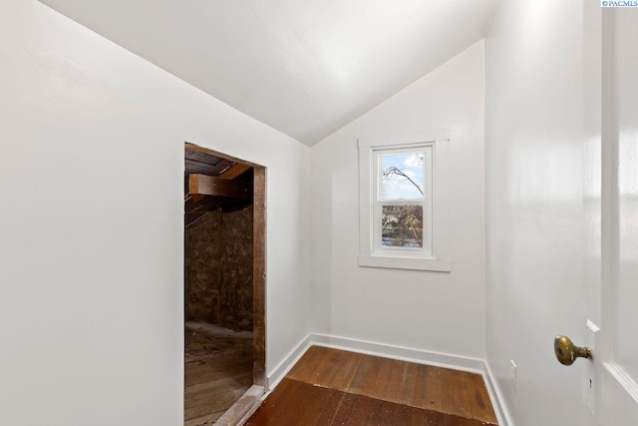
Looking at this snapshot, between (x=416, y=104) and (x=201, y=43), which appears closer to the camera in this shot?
(x=201, y=43)

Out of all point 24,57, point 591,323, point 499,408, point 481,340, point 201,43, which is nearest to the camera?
point 591,323

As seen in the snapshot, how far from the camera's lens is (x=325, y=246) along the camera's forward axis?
108 inches

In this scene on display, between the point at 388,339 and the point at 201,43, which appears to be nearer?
the point at 201,43

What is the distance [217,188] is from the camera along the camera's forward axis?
2500 millimetres

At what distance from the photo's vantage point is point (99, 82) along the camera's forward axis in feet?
3.28

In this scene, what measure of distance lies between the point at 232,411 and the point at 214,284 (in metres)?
1.74

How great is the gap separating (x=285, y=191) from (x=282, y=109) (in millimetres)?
663

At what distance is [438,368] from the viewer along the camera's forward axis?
2.35 metres

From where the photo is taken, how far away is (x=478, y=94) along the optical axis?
2.29 meters

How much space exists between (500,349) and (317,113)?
2.03 meters

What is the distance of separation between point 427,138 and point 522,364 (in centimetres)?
170

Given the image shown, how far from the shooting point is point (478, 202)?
229 centimetres

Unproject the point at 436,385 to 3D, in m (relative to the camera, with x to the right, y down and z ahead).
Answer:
(0.87, 1.28, 2.12)

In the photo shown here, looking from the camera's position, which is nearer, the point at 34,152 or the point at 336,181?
the point at 34,152

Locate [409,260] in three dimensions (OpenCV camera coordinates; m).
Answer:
(0.78, 0.41, 2.47)

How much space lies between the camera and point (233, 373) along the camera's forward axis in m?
2.31

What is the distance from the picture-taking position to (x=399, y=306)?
2.51m

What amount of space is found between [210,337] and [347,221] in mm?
1895

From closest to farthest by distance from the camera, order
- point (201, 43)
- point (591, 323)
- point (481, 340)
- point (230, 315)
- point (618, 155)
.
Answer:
point (618, 155) → point (591, 323) → point (201, 43) → point (481, 340) → point (230, 315)

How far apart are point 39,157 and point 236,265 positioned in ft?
8.25

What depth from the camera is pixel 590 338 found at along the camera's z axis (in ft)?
2.06

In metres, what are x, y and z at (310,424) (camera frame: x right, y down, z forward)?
(-0.05, 1.29, 1.74)
